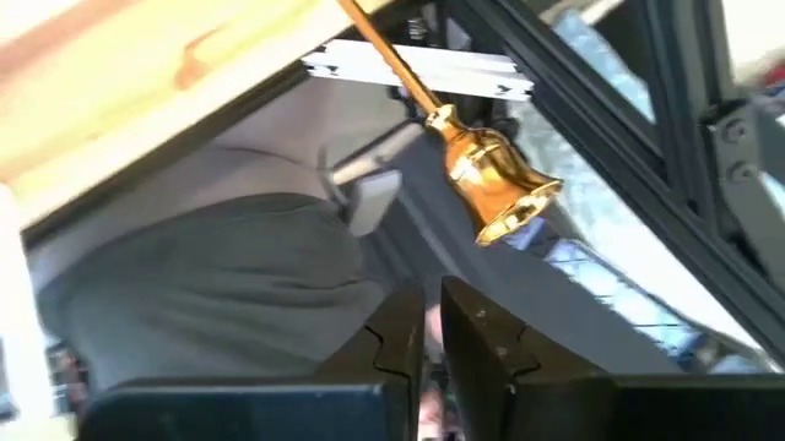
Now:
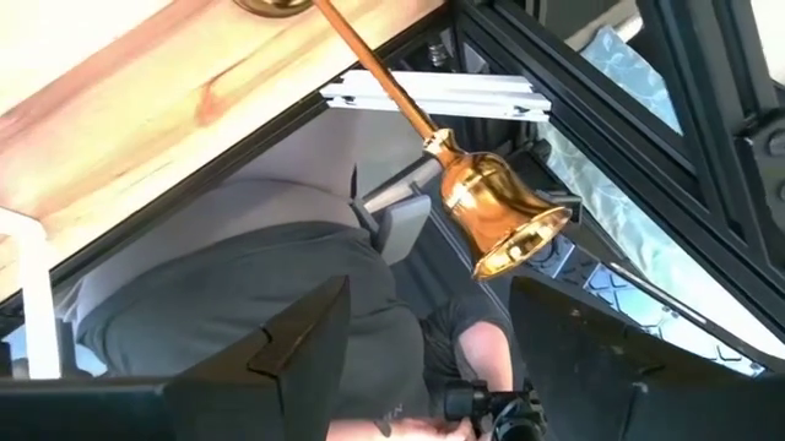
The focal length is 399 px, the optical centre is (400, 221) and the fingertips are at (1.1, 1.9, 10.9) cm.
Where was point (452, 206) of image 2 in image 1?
[456, 178]
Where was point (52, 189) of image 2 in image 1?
[18, 150]
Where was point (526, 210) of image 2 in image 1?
[526, 184]
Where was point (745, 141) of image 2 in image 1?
[707, 128]
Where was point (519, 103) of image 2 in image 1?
[503, 82]
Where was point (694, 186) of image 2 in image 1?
[660, 168]
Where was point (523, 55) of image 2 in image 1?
[508, 35]
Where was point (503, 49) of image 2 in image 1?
[489, 28]
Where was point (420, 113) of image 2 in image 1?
[423, 88]
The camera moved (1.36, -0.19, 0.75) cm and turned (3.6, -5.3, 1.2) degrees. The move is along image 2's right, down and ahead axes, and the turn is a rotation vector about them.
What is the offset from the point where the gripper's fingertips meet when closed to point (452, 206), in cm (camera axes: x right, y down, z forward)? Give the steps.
Same point in image 1: (456, 178)
Lens distortion: small
With the camera's turn undone = (456, 178) rotated by (-3.6, 5.3, -1.2) degrees = (493, 201)
Parallax in x = 493 - 452 = 41 px
Pixels from centre = 493 - 400 = 93 px
Depth = (focal length * move right - pixels from centre * move ahead) / parallax = (399 * 1.36 - 93 * 0.75) / 41 = (542.64 - 69.75) / 41 = 472.89 / 41 = 11.5 cm
Right of the camera = (x - centre x) * depth / focal length = (452 - 400) * 11.5 / 399 = 1.5 cm
Down from the camera = (y - centre y) * depth / focal length = (206 - 221) * 11.5 / 399 = -0.4 cm
From the fingertips = (right, down, depth) - fingertips = (1.5, -0.4, 11.5) - (1.1, 1.9, 10.9) = (0.4, -2.3, 0.6) cm
Between the fingers? no
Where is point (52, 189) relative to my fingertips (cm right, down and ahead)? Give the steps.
Same point in image 1: (18, 150)
Lens distortion: small
With the camera's turn undone = (18, 150) rotated by (-3.6, 5.3, -1.2) degrees = (85, 187)
Parallax in x = 85 - 52 = 33 px
Pixels from centre = 85 - 400 = -315 px
Depth = (focal length * move right - pixels from centre * move ahead) / parallax = (399 * 1.36 - (-315) * 0.75) / 33 = (542.64 - (-236.25)) / 33 = 778.89 / 33 = 23.6 cm
Right of the camera ≈ -21.0 cm
Down from the camera ≈ -2.0 cm
From the fingertips = (right, down, depth) - fingertips = (-21.0, -2.0, 23.6) - (1.1, 1.9, 10.9) = (-22.1, -3.9, 12.7) cm
Between the fingers? no
